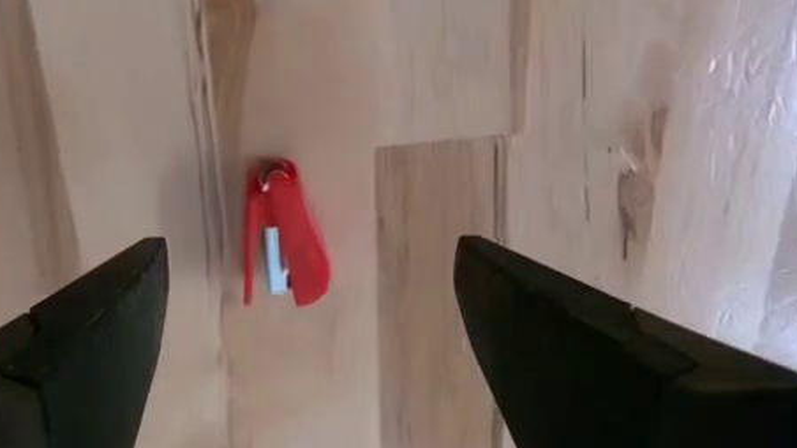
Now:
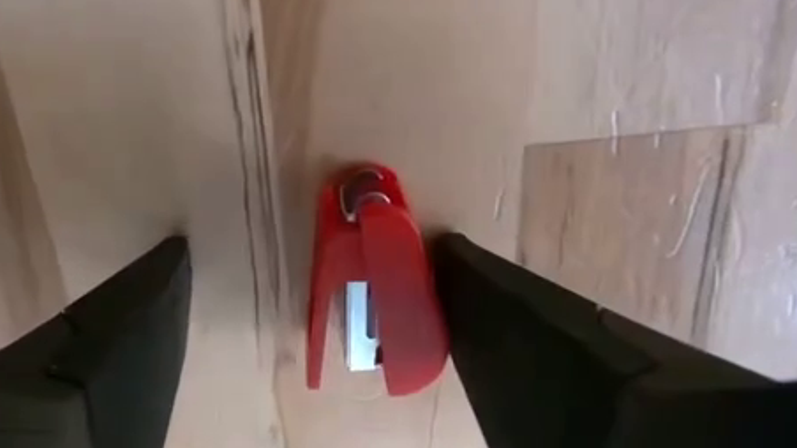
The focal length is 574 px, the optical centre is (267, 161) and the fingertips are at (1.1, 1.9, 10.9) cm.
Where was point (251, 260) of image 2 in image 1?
[204, 229]
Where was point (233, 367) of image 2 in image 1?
[192, 310]
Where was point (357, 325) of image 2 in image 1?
[273, 257]
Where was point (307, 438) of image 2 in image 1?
[244, 349]
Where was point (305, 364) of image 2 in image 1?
[243, 287]
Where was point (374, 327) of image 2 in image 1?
[285, 261]
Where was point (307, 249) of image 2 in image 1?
[241, 217]
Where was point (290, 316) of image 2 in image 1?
[230, 265]
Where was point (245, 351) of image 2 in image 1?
[200, 296]
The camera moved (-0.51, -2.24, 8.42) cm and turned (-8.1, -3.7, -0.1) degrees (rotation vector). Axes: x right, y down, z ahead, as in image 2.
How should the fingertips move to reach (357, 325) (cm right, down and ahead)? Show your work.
Same point in image 1: (273, 257)
Lens distortion: small
With the camera's turn undone = (273, 257) rotated by (8.1, 3.7, 0.1) degrees = (310, 175)
Disparity in y = 175 − 325 = -150 px
Pixels from centre = 175 − 161 = 14 px
Depth = (focal length × move down − pixels from centre × move ahead) / disparity = (574 × (-2.24) − 14 × 8.42) / (-150) = (-1285.76 − 117.88) / (-150) = -1403.64 / (-150) = 9.4 cm
Right of the camera = (x − centre x) × depth / focal length = (357 − 267) × 9.4 / 574 = 1.5 cm
Down from the camera = (y − centre y) × depth / focal length = (325 − 161) × 9.4 / 574 = 2.7 cm
Offset = (right, down, depth) − fingertips = (1.5, 2.7, 9.4) − (1.1, 1.9, 10.9) = (0.4, 0.8, -1.5) cm
Would the fingertips close on that exact spot? yes
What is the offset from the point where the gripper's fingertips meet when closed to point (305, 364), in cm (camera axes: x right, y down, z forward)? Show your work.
Same point in image 1: (243, 287)
Lens distortion: small
With the camera's turn undone = (243, 287) rotated by (8.1, 3.7, 0.1) degrees = (280, 204)
Disparity in y = 204 − 364 = -160 px
Pixels from centre = 204 − 161 = 43 px
Depth = (focal length × move down − pixels from centre × move ahead) / disparity = (574 × (-2.24) − 43 × 8.42) / (-160) = (-1285.76 − 362.06) / (-160) = -1647.82 / (-160) = 10.3 cm
Right of the camera = (x − centre x) × depth / focal length = (305 − 267) × 10.3 / 574 = 0.7 cm
Down from the camera = (y − centre y) × depth / focal length = (364 − 161) × 10.3 / 574 = 3.6 cm
Offset = (right, down, depth) − fingertips = (0.7, 3.6, 10.3) − (1.1, 1.9, 10.9) = (-0.4, 1.7, -0.6) cm
Would the fingertips close on that exact spot? maybe
